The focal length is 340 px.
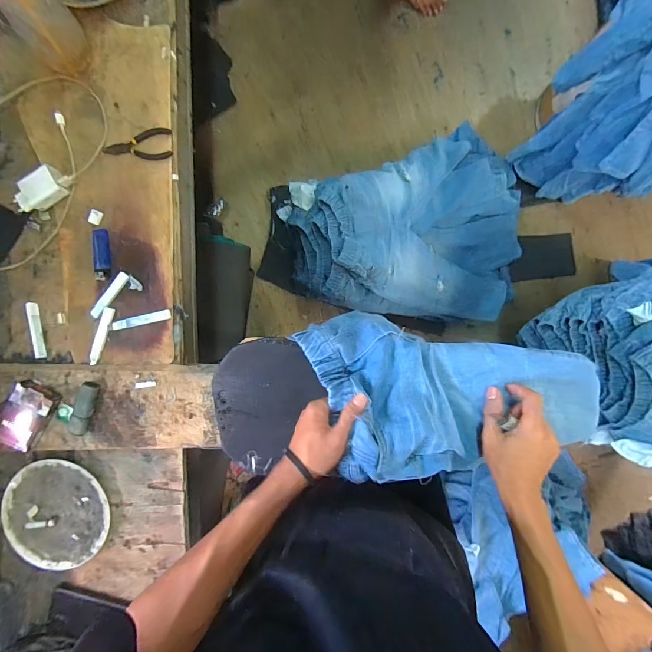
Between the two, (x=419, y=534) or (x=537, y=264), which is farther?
(x=537, y=264)

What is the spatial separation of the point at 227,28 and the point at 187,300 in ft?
4.412

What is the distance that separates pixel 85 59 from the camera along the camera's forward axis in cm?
55.5

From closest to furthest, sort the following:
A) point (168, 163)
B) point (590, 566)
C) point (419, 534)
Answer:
point (419, 534), point (168, 163), point (590, 566)

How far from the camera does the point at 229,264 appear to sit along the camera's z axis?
1203 mm

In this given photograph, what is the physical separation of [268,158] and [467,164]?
725 millimetres

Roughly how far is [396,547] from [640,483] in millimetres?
1415

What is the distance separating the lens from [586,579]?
96.9cm

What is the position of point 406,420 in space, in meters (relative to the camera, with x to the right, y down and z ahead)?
(0.103, 0.121, 0.440)

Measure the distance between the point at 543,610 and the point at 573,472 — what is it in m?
1.108

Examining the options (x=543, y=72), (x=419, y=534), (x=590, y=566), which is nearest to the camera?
(x=419, y=534)

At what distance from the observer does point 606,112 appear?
2.966 feet

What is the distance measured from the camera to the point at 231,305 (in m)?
1.237

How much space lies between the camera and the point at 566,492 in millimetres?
1202

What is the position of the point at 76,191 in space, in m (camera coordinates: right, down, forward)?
(-0.400, -0.216, 0.550)

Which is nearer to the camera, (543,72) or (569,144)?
(569,144)

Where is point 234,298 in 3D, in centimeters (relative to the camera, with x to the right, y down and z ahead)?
(-33.2, -9.9, 124.3)

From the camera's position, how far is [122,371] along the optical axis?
1.757ft

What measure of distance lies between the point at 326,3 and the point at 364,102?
17.43 inches

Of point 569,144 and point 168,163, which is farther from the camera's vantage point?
point 569,144

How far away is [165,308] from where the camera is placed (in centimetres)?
53.7

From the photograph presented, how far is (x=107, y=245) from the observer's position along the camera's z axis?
0.551 meters

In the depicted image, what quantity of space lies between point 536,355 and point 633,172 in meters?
0.880
